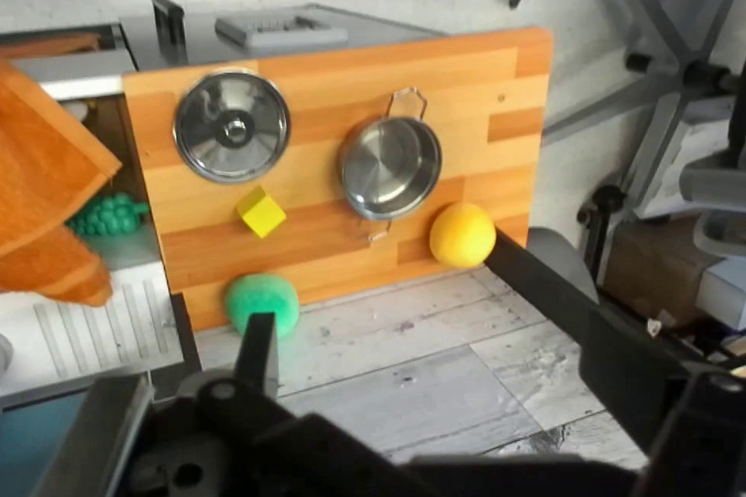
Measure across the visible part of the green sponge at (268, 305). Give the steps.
Real size ≈ 6.8 cm
Edge pixels: (226, 305), (298, 305)
Size in pixels = 298 - 226 = 72 px
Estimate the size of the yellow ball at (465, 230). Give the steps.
Real size ≈ 6.8 cm
Edge pixels: (444, 263), (481, 208)
Size in pixels = √((481 - 444)² + (263 - 208)²) = 66 px
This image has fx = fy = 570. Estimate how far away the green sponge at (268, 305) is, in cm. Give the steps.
Distance = focal length · real size / size in pixels = 570 · 6.8 / 72 = 53.8 cm
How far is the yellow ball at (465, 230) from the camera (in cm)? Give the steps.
Distance = focal length · real size / size in pixels = 570 · 6.8 / 66 = 58.7 cm
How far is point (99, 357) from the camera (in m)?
0.534
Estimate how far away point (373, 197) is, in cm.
55.2
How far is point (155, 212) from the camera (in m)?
0.492
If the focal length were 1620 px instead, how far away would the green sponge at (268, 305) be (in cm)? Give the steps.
Distance = focal length · real size / size in pixels = 1620 · 6.8 / 72 = 153.0 cm
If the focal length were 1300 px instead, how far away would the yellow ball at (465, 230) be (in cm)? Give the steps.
Distance = focal length · real size / size in pixels = 1300 · 6.8 / 66 = 133.9 cm
